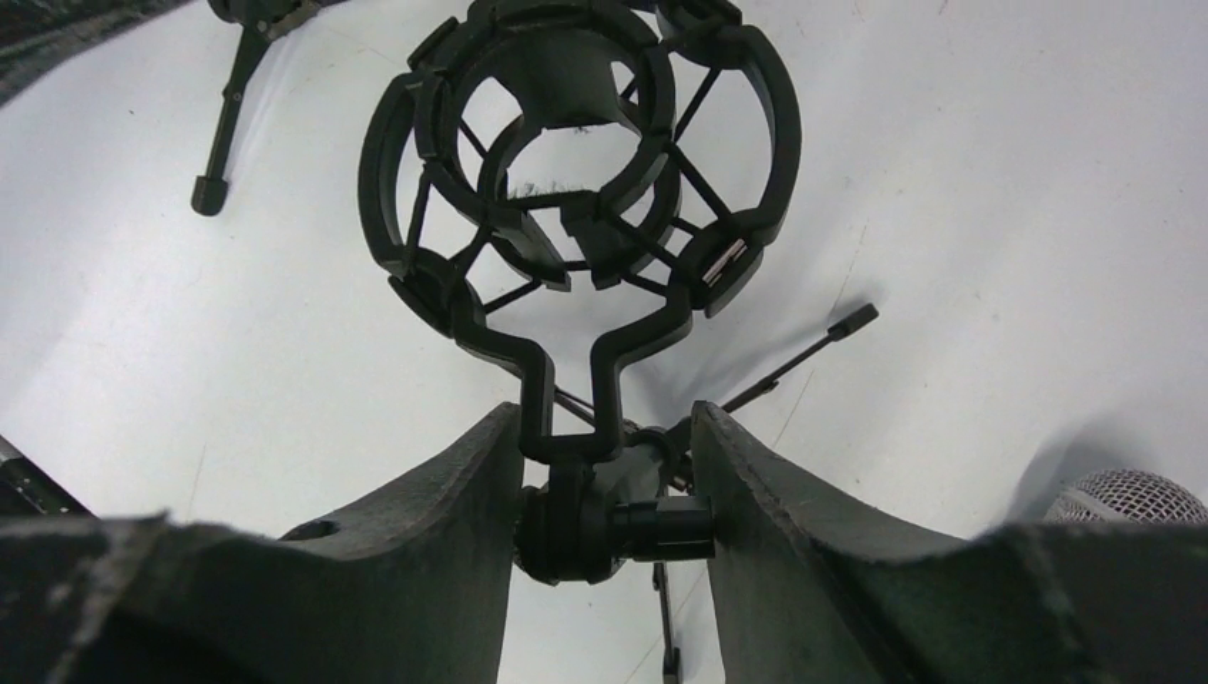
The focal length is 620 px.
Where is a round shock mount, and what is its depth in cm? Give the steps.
Position in the image: (517, 39)
Edges: (410, 68), (725, 303)
Apparent size = sqrt((725 - 410)**2 + (303 - 68)**2) = 393 px
Real size ~ 8.2 cm
Distance = focal length * real size / apparent size = 620 * 8.2 / 393 = 12.9 cm
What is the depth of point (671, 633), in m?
0.289
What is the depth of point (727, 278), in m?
0.120
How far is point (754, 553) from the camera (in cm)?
9.0
